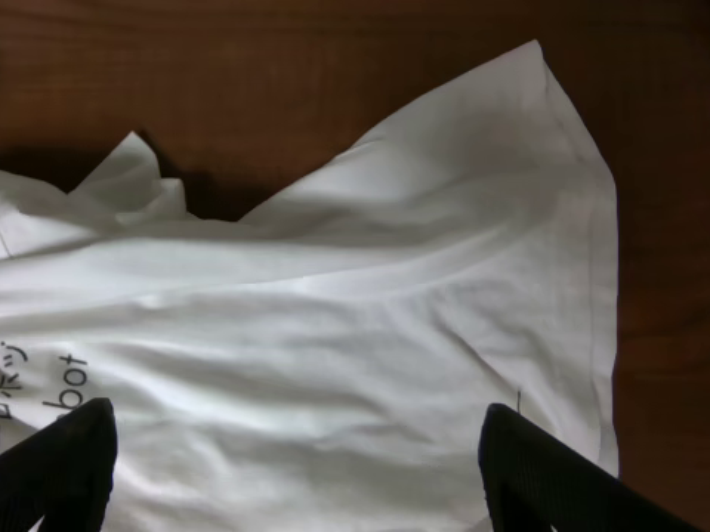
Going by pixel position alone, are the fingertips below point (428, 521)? no
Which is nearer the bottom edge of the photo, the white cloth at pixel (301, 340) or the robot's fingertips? the robot's fingertips
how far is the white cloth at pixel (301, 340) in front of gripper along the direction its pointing 147 mm
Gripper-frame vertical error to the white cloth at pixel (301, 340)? down by 74 mm
